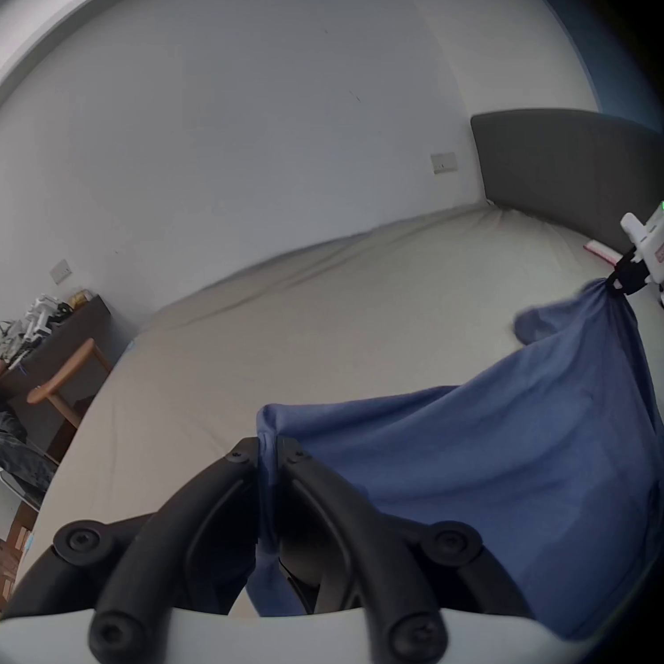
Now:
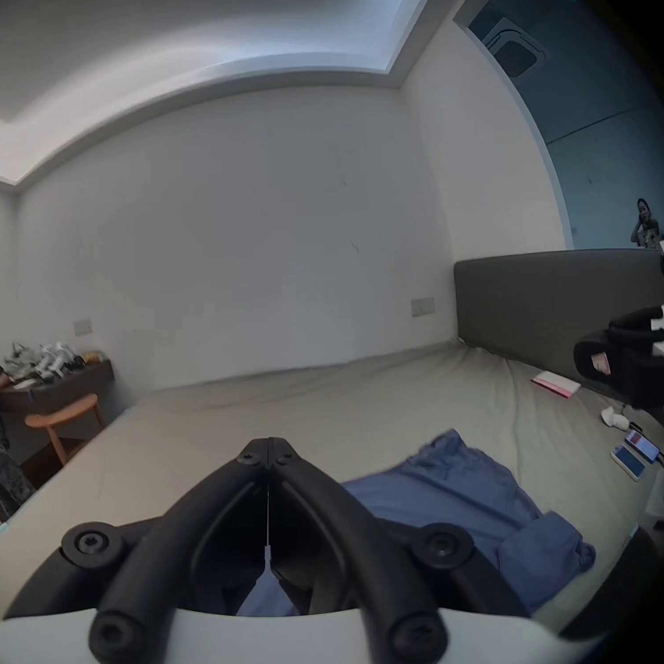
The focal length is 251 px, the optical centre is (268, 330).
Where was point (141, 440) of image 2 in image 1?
[150, 371]
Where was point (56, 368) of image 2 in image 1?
[42, 326]
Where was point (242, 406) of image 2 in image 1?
[260, 297]
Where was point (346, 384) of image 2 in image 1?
[380, 250]
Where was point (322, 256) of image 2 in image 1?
[318, 111]
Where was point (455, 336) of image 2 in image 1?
[483, 198]
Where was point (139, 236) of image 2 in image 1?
[92, 147]
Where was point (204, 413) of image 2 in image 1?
[217, 317]
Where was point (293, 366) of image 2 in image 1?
[308, 244]
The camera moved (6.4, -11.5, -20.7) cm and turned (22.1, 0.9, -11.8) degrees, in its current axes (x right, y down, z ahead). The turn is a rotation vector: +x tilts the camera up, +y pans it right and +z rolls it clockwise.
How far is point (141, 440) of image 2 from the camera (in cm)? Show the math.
In image 1: (150, 371)
Lens distortion: too large to triangulate
Estimated depth ≈ 85.5 cm
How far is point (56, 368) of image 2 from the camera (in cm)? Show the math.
In image 1: (42, 326)
Lens distortion: too large to triangulate
Estimated depth ≈ 105.9 cm
